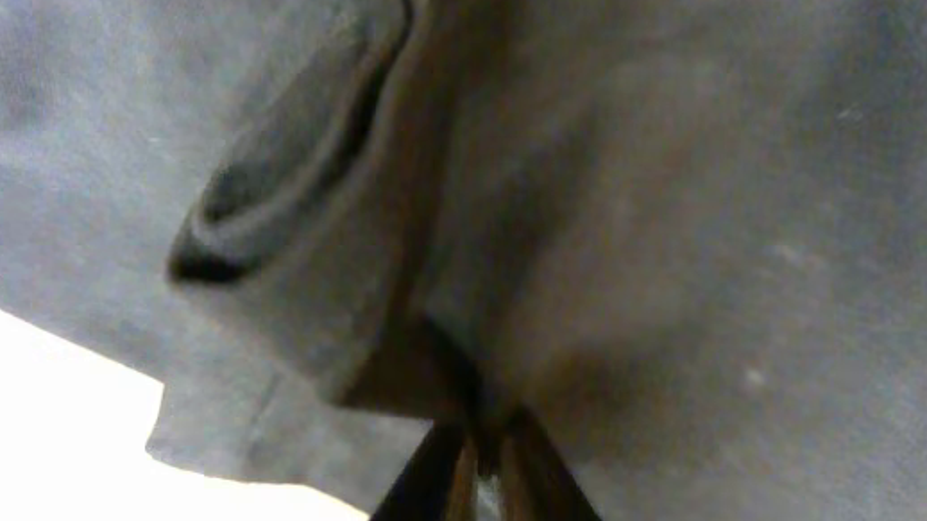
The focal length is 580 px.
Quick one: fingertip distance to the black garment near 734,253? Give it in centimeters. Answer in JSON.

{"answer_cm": 5.0}

